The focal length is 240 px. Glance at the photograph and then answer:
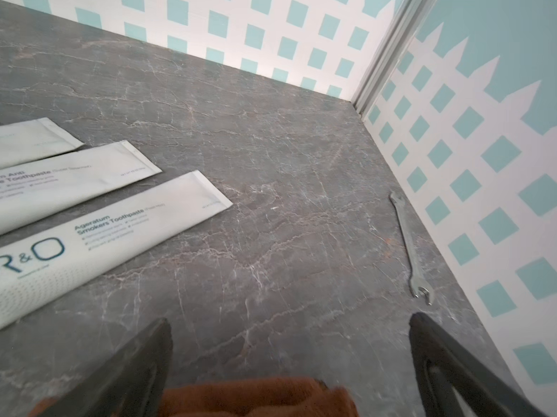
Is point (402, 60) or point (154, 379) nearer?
point (154, 379)

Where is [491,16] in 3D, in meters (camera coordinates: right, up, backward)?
(0.270, 0.228, -0.288)

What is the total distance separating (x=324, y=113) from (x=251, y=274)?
32.2 centimetres

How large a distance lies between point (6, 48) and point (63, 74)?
6.1cm

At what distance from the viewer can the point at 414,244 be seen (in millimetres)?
275

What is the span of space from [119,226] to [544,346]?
38.4 centimetres

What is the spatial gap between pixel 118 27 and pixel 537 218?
23.20 inches

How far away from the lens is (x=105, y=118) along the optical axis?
0.784ft

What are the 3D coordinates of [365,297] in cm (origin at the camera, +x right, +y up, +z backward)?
(7.5, -7.1, -20.2)

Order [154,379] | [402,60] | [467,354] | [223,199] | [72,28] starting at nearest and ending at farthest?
[467,354] < [154,379] < [223,199] < [72,28] < [402,60]

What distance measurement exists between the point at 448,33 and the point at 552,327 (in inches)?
14.63

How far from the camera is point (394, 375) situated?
0.17m

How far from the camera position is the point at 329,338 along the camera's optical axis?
172mm

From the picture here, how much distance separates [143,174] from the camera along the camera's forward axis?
20.6 cm

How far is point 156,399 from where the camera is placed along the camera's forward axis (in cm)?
8.7

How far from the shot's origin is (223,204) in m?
0.21

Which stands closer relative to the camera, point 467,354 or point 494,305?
point 467,354

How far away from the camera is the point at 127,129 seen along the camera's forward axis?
0.24 meters

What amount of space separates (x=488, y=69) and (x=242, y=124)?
12.48 inches

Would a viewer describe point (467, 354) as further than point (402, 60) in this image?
No

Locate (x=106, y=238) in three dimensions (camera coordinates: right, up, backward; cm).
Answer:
(-10.2, -1.7, -14.6)

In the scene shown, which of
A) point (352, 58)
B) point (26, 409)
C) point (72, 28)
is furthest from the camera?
point (352, 58)

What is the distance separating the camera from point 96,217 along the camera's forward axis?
152 mm
